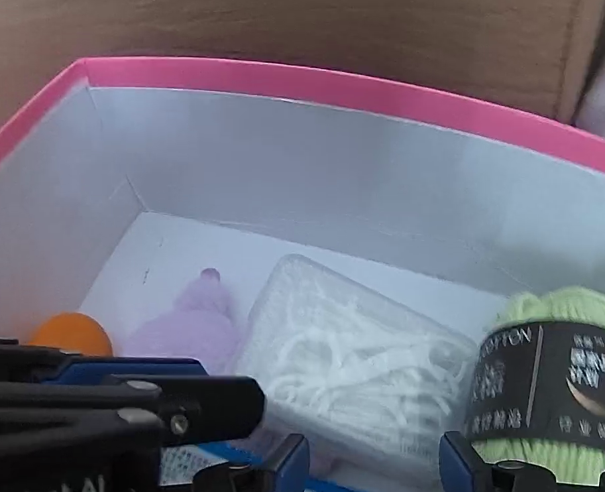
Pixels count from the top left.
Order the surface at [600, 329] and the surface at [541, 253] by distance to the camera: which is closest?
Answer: That would be the surface at [600, 329].
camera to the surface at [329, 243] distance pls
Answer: Estimated at 0.254 meters.
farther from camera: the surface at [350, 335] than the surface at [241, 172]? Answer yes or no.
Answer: No.
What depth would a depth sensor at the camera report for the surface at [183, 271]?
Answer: About 0.261 meters.
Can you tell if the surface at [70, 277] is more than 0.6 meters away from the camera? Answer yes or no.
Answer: No.
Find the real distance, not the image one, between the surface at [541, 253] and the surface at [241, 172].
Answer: 0.143 meters
